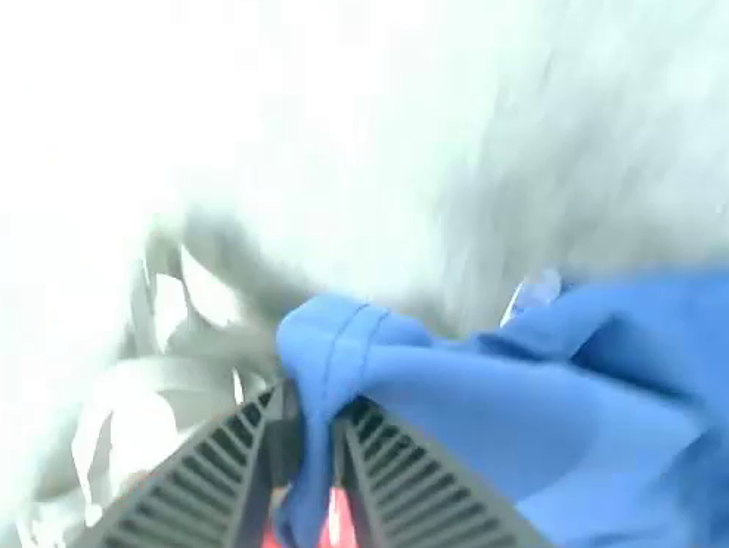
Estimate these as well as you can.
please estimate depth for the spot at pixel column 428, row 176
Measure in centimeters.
approximately 32 cm
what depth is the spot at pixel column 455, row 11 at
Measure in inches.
approximately 13 in
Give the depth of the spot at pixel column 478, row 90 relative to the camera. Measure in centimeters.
approximately 32 cm
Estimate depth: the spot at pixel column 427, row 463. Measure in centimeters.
approximately 10 cm
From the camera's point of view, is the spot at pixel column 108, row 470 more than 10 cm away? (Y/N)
Y
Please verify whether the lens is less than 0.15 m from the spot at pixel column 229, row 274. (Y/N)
N
